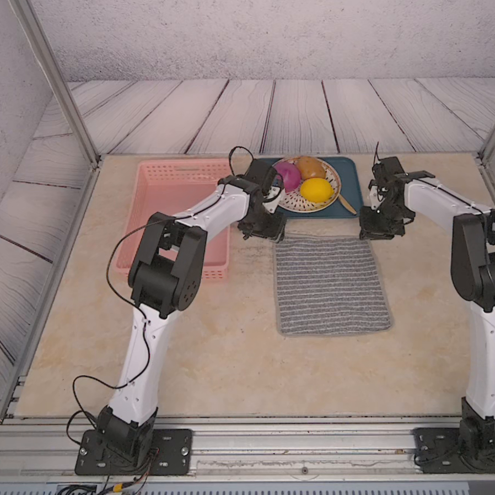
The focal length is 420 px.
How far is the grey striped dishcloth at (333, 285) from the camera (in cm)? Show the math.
Real span ≈ 24.5 cm
Edge pixels: (333, 235), (333, 335)
Span in pixels = 335 - 235 = 100 px
Depth = focal length · real span / span in pixels = 420 · 24.5 / 100 = 102.9 cm
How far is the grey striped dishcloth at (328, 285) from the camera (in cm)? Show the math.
Real span ≈ 24.5 cm
Edge pixels: (275, 285), (382, 285)
Span in pixels = 382 - 275 = 107 px
Depth = focal length · real span / span in pixels = 420 · 24.5 / 107 = 96.2 cm
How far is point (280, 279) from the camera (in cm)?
97.3
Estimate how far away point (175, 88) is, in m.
1.105
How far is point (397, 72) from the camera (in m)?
1.067
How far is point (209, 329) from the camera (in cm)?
90.1
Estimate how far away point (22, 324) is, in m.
0.929
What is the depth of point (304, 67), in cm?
105.2
